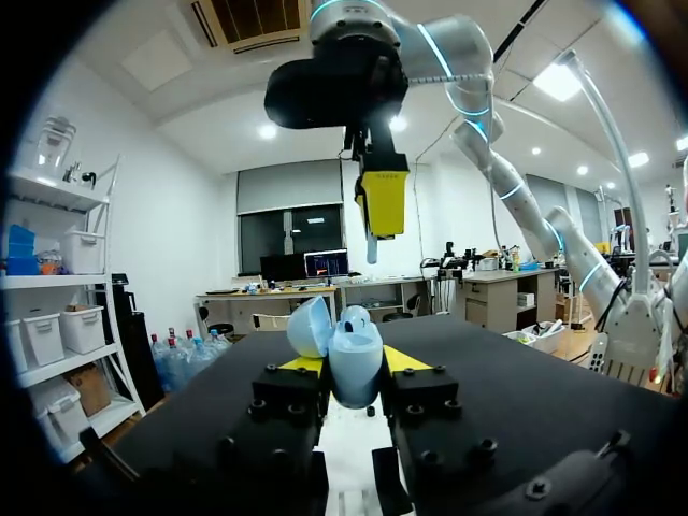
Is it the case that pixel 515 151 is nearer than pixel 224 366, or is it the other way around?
pixel 224 366

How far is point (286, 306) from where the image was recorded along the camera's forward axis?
104.37 inches

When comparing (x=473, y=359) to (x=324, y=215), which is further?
(x=324, y=215)

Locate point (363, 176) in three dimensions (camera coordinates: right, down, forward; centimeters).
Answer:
(0.5, -4.9, 12.2)

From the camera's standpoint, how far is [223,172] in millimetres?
2735

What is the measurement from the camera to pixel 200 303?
2198mm

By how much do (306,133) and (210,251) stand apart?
1.911 m

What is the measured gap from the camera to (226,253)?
110.69 inches

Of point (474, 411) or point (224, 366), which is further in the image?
point (224, 366)

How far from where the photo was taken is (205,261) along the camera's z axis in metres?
2.429

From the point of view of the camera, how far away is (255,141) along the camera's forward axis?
2172 mm

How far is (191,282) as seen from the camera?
82.49 inches

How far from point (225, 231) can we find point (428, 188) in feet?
9.685

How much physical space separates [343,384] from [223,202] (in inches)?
137.23

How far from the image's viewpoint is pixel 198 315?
6.852 feet

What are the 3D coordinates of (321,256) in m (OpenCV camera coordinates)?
(-0.384, -0.071, 2.657)

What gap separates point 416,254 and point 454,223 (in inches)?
26.40
